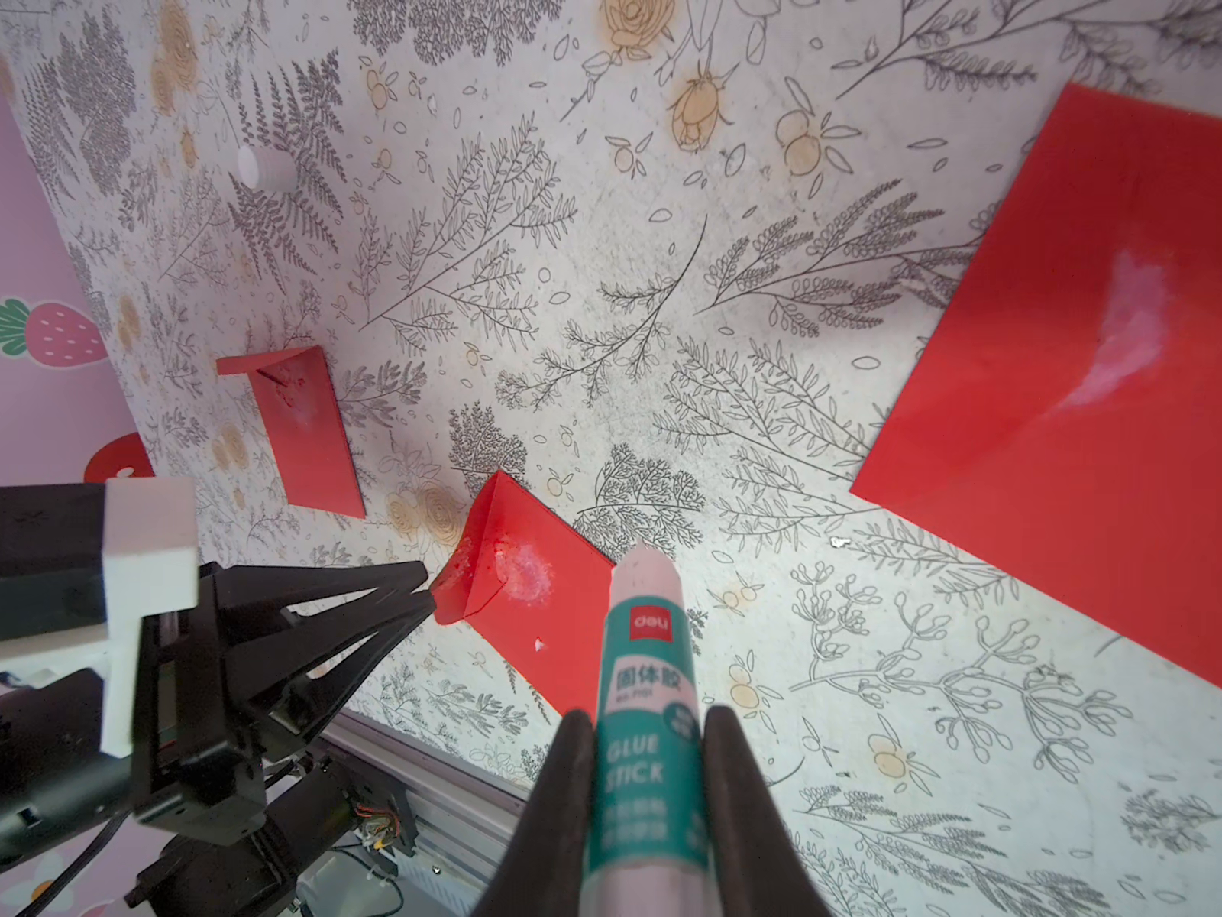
Pretend the robot grabs the red envelope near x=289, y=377 and brings it to the floral table cover near x=620, y=240. Does the gripper carry it left or right in the frame?

right

The teal-green label remains still. In the picture, must the floral table cover near x=620, y=240 travel down or up to get to it?

down

If the small white cylinder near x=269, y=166 is your reference, is the red envelope up or down in this image?

down

